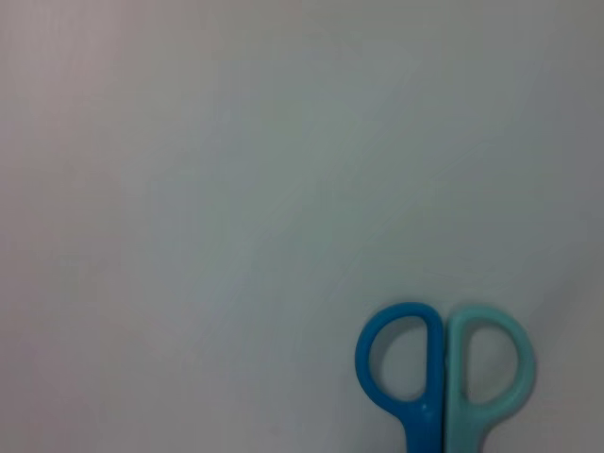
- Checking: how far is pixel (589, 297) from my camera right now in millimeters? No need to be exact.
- It's roughly 176 mm from the lens.
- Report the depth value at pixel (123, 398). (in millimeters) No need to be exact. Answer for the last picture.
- 187 mm, roughly.
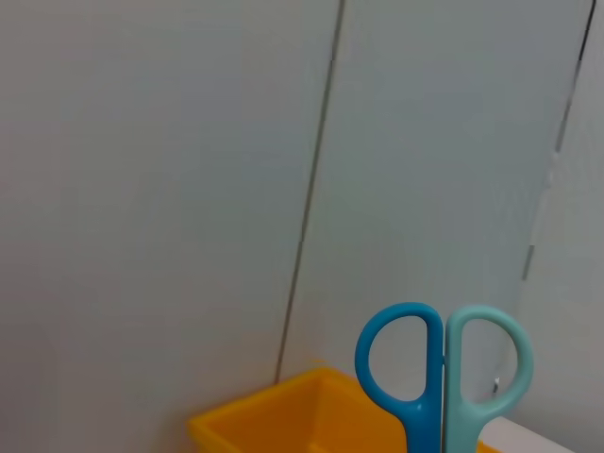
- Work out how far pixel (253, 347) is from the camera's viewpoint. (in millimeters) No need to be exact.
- That's 381 mm.
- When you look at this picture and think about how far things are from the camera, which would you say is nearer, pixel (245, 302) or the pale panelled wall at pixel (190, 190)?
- Should be the pale panelled wall at pixel (190, 190).
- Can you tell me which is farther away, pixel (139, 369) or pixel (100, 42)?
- I'd go with pixel (139, 369).
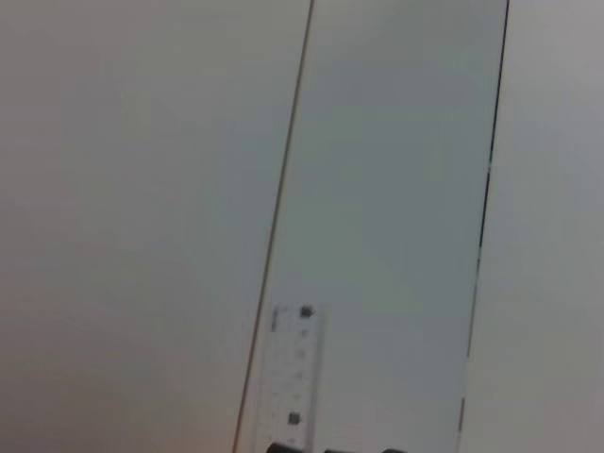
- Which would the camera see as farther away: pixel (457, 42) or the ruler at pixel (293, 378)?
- Pixel (457, 42) sits farther back.
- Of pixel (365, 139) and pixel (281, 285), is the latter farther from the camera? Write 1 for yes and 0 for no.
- 0
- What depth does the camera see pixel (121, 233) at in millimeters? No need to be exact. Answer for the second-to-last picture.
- Looks like 290 mm.
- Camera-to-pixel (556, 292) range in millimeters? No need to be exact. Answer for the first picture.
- 177 mm from the camera.
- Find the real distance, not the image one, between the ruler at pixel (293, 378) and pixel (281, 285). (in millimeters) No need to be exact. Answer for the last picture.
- Around 90 mm.
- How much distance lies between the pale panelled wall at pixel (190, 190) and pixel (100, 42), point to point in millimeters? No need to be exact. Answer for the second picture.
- Roughly 87 mm.
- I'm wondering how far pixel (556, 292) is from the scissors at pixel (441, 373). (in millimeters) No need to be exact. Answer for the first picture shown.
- Roughly 43 mm in a straight line.
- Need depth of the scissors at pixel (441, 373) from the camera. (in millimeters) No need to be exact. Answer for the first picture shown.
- 174 mm from the camera.
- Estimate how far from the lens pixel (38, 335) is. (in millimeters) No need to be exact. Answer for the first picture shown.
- The depth is 189 mm.
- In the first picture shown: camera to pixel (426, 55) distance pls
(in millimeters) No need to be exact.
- Approximately 181 mm.
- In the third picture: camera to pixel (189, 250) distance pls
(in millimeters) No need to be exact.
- Close to 455 mm.
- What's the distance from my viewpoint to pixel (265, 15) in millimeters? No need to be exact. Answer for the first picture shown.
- I'd say 184 mm.
